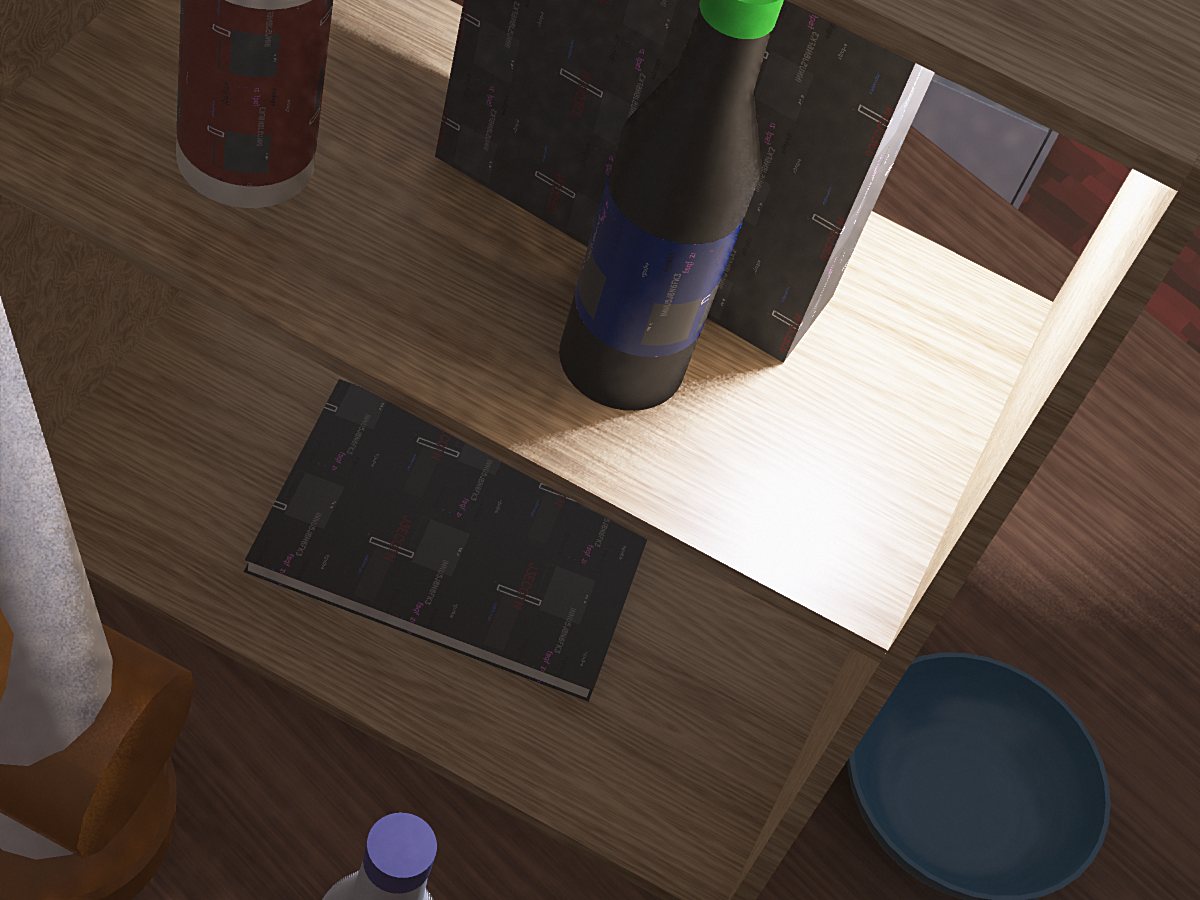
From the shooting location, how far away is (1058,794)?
116.1cm

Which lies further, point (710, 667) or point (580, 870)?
point (710, 667)

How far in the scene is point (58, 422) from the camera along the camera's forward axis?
1.172m

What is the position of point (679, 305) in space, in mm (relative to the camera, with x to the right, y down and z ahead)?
(34, -62, 828)

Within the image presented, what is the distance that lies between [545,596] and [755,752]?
0.510ft

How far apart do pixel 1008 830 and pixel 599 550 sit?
29.7 centimetres

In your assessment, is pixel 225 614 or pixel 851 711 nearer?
pixel 851 711

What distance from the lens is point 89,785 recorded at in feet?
2.925

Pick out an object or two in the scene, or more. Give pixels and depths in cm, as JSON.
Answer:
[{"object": "bottle", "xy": [670, 214], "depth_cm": 78.1}, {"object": "book", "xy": [447, 545], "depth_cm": 116.6}]

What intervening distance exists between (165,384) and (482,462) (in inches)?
8.10

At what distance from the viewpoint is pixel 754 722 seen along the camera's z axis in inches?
45.39

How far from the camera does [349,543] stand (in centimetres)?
115.3

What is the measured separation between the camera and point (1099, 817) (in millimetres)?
1130

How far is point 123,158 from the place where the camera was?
91.4 centimetres

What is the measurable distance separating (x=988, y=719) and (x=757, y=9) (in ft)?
1.977

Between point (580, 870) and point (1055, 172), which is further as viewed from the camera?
point (1055, 172)

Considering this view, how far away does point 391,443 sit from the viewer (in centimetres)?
120.3

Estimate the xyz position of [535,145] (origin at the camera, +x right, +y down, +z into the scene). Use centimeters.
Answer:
(-3.1, -14.4, 91.1)
